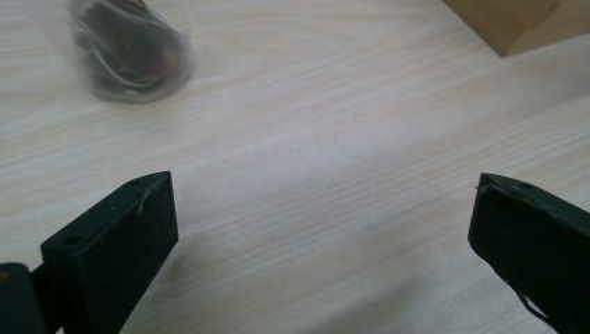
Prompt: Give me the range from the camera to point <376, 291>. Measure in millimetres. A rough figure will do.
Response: 102 millimeters

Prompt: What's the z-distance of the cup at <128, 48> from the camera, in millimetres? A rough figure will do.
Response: 118 millimeters

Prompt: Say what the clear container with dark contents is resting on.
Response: The clear container is resting on a light wood-grain surface.

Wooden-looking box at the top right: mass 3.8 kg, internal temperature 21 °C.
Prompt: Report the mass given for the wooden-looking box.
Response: The mass given for the wooden-looking box is 3.8 kg.

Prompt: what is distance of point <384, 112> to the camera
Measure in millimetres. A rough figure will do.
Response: 141 millimeters

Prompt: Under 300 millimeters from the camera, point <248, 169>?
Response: yes

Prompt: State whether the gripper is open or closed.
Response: The gripper is open.

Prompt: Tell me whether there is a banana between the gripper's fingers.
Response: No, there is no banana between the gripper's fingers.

